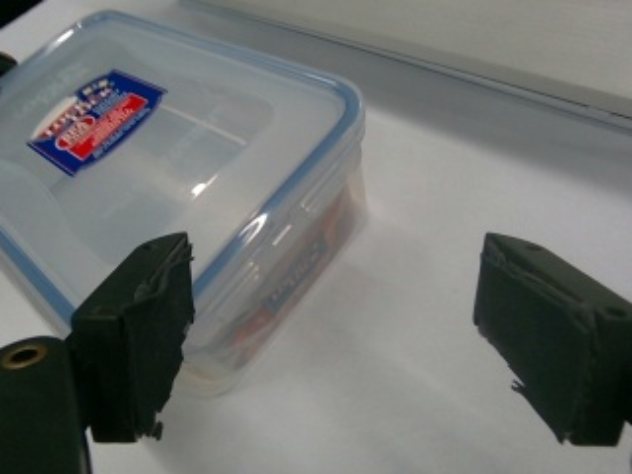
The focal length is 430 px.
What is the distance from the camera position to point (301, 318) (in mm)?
187

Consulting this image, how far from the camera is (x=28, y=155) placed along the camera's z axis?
6.79 inches

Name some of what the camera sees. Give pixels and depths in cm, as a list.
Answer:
- container [157, 168]: 15.3 cm

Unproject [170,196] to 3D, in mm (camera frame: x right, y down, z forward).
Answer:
(-50, -14, 145)

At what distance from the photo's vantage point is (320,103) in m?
0.155

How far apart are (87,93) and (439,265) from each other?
17.2 centimetres

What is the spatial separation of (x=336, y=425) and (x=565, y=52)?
206 millimetres

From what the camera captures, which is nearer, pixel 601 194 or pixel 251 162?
pixel 251 162

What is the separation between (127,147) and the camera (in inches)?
6.36

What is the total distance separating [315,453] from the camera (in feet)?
0.520

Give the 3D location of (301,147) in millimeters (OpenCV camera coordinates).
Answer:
(-5, -31, 146)

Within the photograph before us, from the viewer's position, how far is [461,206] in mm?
200

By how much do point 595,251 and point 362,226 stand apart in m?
0.096

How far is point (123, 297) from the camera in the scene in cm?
6.8

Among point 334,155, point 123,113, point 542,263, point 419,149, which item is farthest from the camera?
point 419,149

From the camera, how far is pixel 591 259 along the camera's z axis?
0.576ft

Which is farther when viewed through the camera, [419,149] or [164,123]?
[419,149]

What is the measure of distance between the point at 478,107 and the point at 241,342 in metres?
0.169
